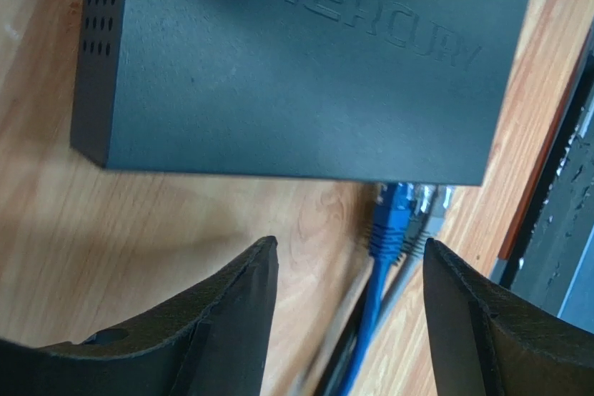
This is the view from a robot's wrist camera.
Suppose the image is cut down the middle and the two halves trade places. Would the blue plug near (387, 225) then sit in the left-hand half?
Answer:
Yes
Should the camera swing left or right to carry the blue plug near (387, 225) away from the centre of the view?
Answer:
Left
